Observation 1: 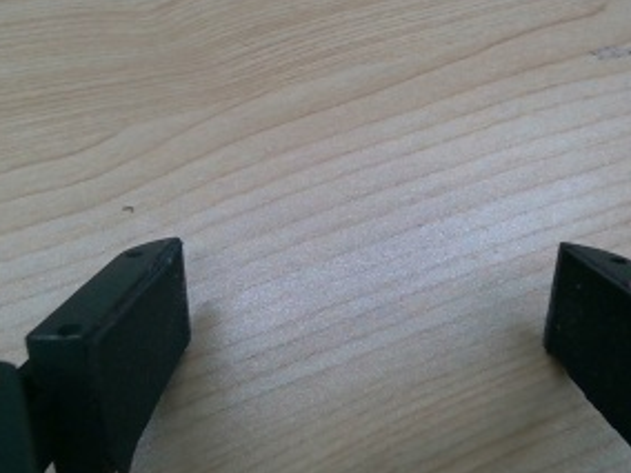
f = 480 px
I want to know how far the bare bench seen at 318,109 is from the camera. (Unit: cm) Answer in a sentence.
I'd estimate 14.0 cm.

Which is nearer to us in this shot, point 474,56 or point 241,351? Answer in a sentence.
It looks like point 241,351 is nearer.

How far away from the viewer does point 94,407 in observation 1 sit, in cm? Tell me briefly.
Somewhere near 6.4 cm.

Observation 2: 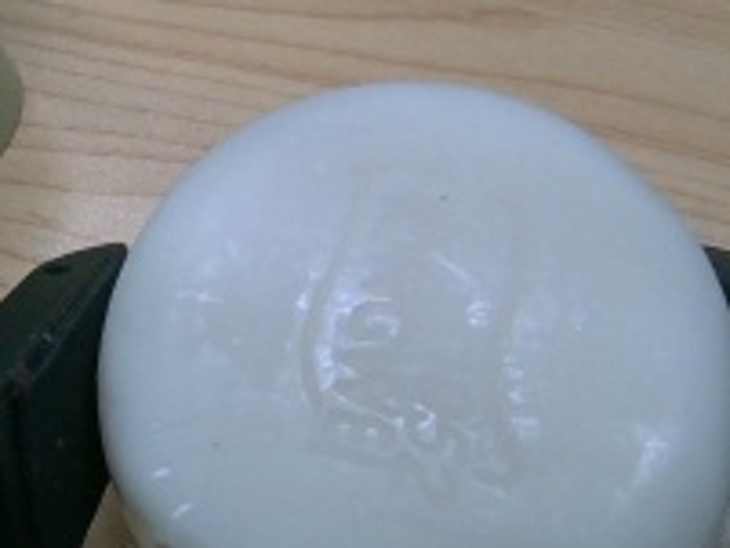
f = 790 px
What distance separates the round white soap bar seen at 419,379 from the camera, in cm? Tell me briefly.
Roughly 6.9 cm from the viewpoint.

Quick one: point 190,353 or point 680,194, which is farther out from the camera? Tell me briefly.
point 680,194

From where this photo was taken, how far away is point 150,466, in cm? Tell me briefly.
6.8 cm, roughly.

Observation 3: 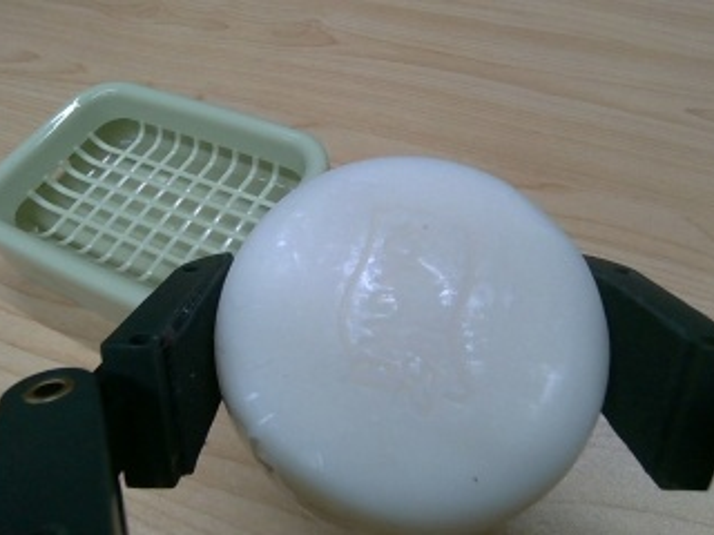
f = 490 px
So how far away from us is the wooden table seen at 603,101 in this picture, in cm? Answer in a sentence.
The wooden table seen at 603,101 sits about 22.0 cm away.

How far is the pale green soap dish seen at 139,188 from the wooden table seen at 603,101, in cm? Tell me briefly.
Just about 20.6 cm.

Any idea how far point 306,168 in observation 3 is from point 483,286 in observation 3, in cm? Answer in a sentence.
I'd say 11.0 cm.

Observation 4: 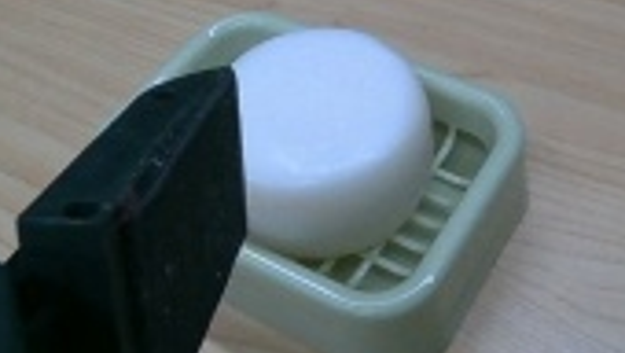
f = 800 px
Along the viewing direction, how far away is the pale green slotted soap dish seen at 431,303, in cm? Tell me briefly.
Somewhere near 20.8 cm.

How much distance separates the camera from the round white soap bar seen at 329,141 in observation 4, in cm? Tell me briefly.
Roughly 21.6 cm from the viewpoint.

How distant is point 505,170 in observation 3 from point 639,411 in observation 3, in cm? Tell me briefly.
About 14.5 cm apart.

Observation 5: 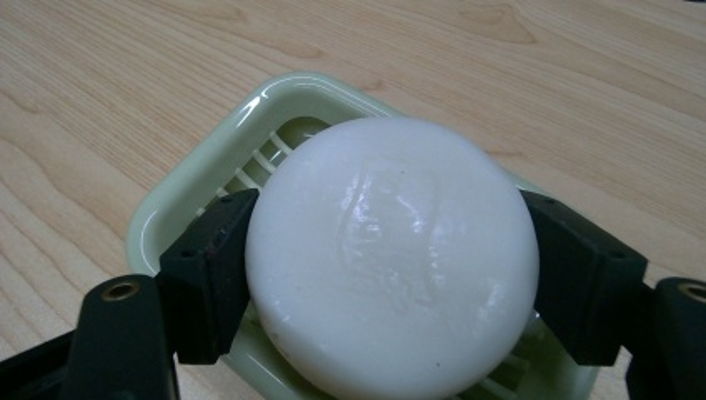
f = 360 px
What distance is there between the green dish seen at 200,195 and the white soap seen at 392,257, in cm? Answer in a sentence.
The distance is about 6.9 cm.

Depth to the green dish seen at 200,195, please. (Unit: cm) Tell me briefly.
Roughly 11.1 cm from the viewpoint.

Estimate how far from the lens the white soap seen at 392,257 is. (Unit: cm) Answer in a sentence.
It's 6.9 cm away.

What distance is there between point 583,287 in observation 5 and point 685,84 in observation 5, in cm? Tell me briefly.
Roughly 15.1 cm in a straight line.

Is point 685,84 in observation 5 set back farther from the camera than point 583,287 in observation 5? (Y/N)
Y

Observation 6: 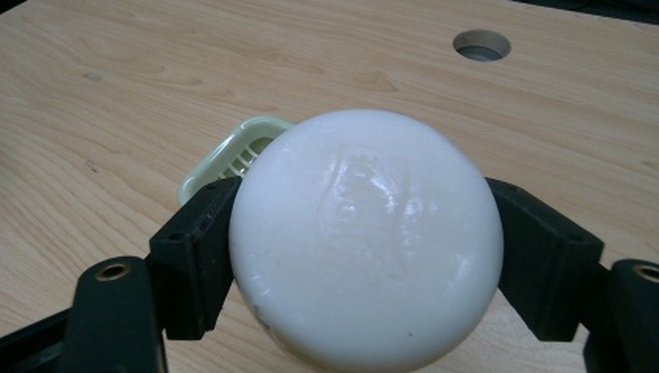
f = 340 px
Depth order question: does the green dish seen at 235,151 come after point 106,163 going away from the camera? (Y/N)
N

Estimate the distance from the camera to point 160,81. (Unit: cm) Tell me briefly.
31.4 cm from the camera.

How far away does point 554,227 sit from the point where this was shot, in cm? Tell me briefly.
Roughly 6.9 cm.

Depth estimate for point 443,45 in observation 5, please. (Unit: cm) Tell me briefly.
Somewhere near 16.9 cm.

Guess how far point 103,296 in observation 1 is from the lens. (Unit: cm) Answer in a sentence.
The depth is 7.1 cm.

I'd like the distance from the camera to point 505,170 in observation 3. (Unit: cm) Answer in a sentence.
I'd say 20.3 cm.

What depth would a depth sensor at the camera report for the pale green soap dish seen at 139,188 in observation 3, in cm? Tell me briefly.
Close to 19.3 cm.

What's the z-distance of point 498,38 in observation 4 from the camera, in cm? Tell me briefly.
29.8 cm or so.

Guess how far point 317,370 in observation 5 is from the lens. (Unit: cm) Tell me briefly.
6.5 cm or so.

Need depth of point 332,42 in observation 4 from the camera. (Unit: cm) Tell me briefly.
Maybe 23.7 cm.

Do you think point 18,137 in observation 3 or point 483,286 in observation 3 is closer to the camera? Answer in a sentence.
It looks like point 483,286 in observation 3 is nearer.

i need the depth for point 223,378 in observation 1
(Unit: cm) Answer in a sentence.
Its depth is about 10.6 cm.

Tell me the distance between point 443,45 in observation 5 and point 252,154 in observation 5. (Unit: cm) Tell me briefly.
Estimated: 10.7 cm.

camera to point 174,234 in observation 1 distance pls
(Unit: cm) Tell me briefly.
Close to 12.1 cm.

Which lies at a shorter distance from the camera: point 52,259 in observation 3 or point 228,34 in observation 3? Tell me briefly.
point 52,259 in observation 3

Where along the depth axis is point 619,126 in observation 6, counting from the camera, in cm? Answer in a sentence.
Point 619,126 in observation 6 sits about 23.7 cm away.

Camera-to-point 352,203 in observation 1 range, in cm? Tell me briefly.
Approximately 12.6 cm.

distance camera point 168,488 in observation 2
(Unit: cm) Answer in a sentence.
It's 6.7 cm away.

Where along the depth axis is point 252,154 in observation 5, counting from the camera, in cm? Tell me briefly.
12.1 cm from the camera.

